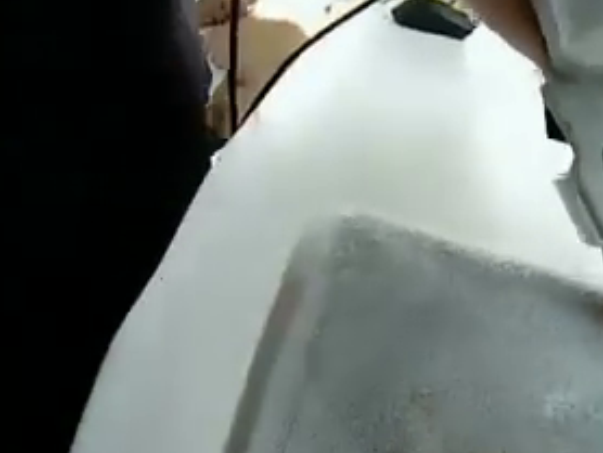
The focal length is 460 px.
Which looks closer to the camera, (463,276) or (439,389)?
(439,389)

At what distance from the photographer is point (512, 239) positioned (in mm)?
209

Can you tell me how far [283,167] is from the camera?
9.76 inches

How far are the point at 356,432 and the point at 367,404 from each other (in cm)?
1.1

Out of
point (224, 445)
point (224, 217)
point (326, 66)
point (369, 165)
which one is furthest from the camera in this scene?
point (326, 66)

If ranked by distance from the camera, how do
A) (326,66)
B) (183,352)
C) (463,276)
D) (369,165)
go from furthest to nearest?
(326,66) → (369,165) → (463,276) → (183,352)

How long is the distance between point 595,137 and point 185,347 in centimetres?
16.6

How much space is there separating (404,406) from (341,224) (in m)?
0.096

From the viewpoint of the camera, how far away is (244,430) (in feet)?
0.453

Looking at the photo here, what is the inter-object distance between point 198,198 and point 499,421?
16.9 centimetres

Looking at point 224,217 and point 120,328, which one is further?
point 224,217

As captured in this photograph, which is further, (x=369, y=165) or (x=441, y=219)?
(x=369, y=165)

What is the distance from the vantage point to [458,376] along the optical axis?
0.146 m

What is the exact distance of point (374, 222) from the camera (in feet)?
0.702

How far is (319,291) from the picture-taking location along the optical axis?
0.181 meters

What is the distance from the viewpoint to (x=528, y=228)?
0.217 metres

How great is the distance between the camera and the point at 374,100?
0.319 metres

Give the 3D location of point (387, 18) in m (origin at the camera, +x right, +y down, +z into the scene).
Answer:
(0.083, -0.249, 0.504)

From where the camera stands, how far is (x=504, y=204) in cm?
23.2

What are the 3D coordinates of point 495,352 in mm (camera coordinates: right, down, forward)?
(71, 47, 154)

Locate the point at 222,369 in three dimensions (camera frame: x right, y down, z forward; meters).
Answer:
(-0.030, 0.048, 0.155)

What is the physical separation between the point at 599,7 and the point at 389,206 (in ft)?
0.473

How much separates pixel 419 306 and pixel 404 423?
5.2 centimetres
